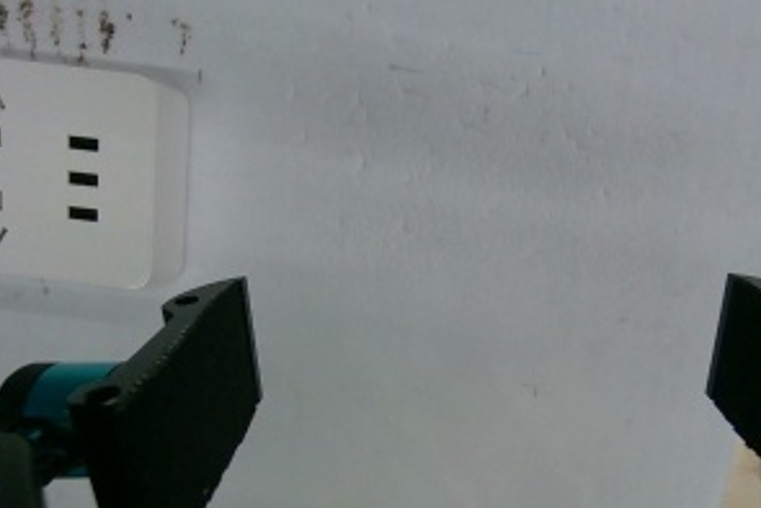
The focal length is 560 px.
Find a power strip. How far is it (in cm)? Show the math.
Location: (34, 150)
Edge pixels: (18, 273), (42, 63)
Size in pixels = √((42 − 18)² + (273 − 63)²) = 211 px
True size ≈ 8.5 cm
Distance from the camera = focal length × true size / size in pixels = 560 × 8.5 / 211 = 22.6 cm
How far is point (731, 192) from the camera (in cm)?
24.9
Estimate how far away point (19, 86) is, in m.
0.218
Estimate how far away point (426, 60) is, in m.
0.242
